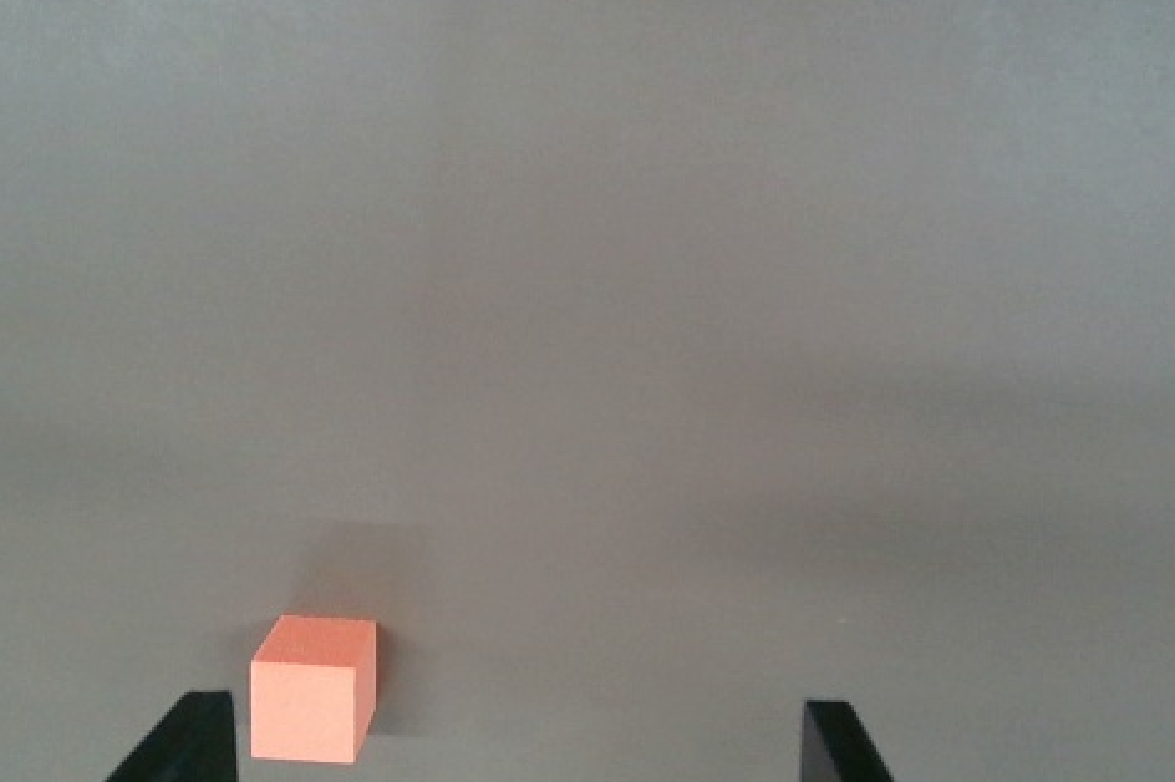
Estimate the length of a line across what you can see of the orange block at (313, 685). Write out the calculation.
Real size ≈ 8.5 cm
Edge pixels: (313, 616), (313, 763)
Size in the image = 763 − 616 = 147 px
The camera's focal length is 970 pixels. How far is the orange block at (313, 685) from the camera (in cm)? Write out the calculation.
Depth = focal length × real size / size in the image = 970 × 8.5 / 147 = 56.1 cm
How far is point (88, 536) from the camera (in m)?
0.587
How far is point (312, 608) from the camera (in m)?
0.600
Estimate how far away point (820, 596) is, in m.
0.600
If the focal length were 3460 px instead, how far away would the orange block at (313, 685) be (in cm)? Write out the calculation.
Depth = focal length × real size / size in the image = 3460 × 8.5 / 147 = 200.1 cm
